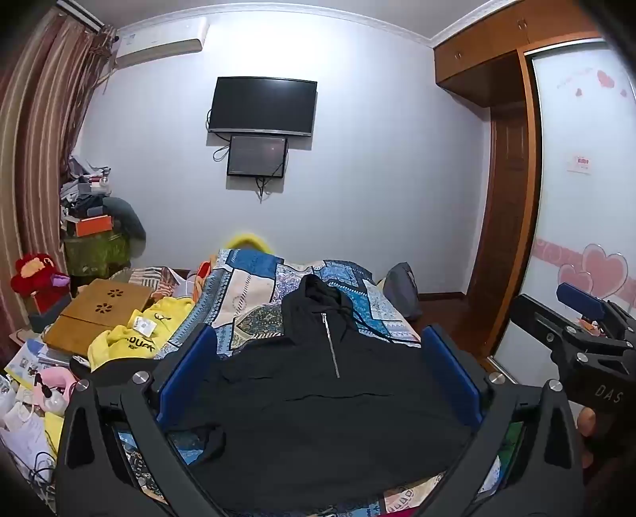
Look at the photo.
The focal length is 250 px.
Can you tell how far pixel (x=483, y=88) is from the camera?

1.28 meters

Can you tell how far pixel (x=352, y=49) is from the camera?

1.36 meters

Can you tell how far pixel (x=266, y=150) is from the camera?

1.47 meters

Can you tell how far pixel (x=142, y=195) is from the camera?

1.43 meters

